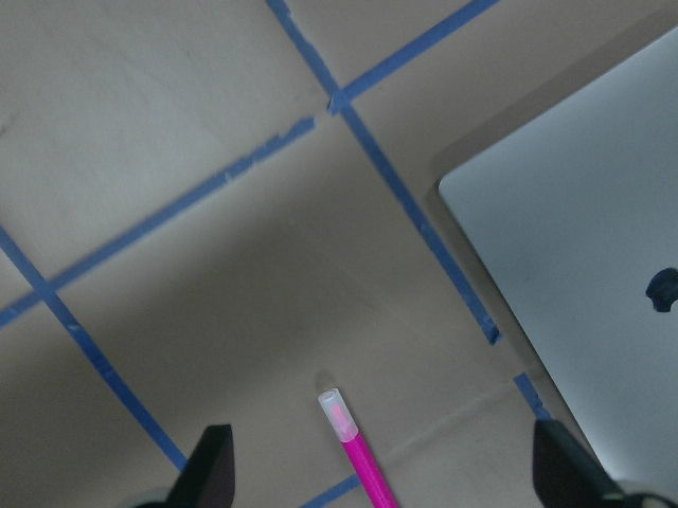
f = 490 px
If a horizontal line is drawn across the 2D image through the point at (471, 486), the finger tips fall above it.
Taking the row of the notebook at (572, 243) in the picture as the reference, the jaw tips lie below it.
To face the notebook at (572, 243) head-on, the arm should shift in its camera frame up.
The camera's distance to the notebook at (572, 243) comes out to 12.7 inches.
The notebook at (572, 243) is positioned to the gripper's right.
